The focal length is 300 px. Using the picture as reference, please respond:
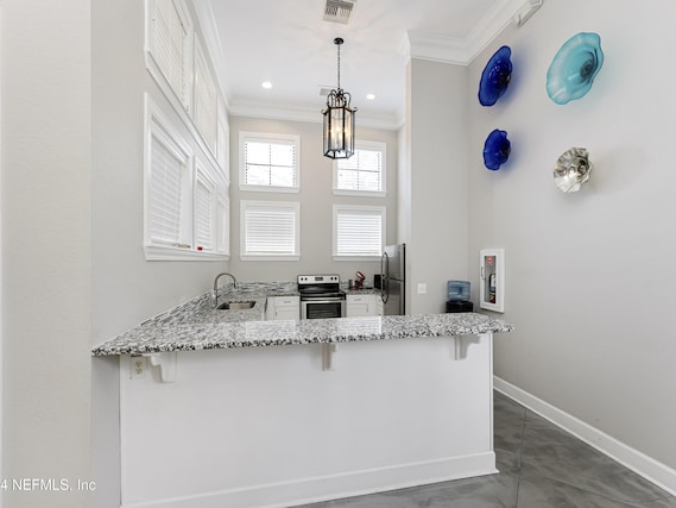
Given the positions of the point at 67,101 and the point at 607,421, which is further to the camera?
the point at 607,421

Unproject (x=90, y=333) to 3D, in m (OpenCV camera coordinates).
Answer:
(-0.98, 0.32, 1.22)

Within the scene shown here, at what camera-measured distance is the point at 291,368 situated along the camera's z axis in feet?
5.25

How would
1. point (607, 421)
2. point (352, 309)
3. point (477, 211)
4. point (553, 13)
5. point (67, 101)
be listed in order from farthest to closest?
1. point (352, 309)
2. point (477, 211)
3. point (553, 13)
4. point (607, 421)
5. point (67, 101)

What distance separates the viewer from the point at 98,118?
1.27 meters

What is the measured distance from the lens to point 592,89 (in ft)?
6.91

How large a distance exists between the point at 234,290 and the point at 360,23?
3.85 m

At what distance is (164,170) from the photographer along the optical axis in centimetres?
213

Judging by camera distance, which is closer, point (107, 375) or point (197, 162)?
point (107, 375)

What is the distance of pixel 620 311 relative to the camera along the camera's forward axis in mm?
1943

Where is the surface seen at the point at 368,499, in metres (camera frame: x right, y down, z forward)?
(0.17, 1.30, 1.60)

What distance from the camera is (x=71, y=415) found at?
1209mm

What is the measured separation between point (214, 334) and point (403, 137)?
484 centimetres

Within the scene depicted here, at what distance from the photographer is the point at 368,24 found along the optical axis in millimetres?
3122

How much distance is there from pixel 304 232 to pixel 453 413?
3.81 m

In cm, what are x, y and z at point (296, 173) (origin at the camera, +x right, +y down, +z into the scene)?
(-69, -136, 510)

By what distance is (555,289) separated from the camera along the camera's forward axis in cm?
240

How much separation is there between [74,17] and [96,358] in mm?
1357

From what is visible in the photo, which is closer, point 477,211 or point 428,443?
point 428,443

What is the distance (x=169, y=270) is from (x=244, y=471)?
1.36 metres

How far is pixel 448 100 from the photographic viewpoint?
11.2 ft

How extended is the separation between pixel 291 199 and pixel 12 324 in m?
4.10

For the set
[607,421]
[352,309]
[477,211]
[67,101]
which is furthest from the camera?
[352,309]
